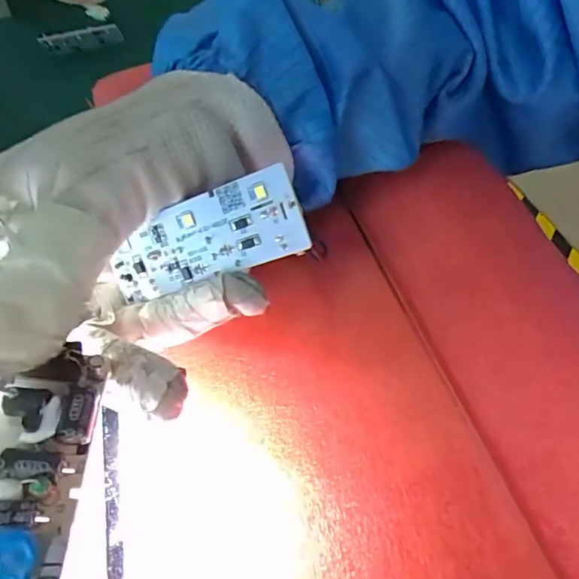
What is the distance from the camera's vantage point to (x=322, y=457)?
15.3 centimetres

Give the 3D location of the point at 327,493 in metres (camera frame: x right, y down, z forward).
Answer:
(0.012, 0.063, 0.146)

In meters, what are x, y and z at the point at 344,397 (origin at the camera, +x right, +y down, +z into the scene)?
(0.019, 0.038, 0.165)

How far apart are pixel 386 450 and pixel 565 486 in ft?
0.172

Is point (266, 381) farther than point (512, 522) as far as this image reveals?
Yes

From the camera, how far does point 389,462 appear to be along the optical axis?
15.0 cm

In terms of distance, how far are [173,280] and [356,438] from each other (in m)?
0.078

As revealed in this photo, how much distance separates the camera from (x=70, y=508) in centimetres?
10.3

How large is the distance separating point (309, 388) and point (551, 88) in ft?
0.607

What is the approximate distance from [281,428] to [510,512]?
7.3 centimetres

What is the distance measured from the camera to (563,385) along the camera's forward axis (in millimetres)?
159

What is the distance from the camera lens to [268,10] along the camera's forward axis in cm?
17.7

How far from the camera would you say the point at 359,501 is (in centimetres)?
14.3

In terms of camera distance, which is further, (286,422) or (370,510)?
(286,422)

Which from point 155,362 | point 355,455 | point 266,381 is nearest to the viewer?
point 155,362

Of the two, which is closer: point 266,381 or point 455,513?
point 455,513

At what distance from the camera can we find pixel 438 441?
15.2 cm

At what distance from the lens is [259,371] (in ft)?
0.575

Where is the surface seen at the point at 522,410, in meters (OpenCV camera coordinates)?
(0.076, 0.040, 0.155)

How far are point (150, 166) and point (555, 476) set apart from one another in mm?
149

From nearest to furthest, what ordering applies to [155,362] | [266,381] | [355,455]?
[155,362] < [355,455] < [266,381]

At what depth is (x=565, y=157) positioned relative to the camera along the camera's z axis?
0.898 ft

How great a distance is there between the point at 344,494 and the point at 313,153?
118mm
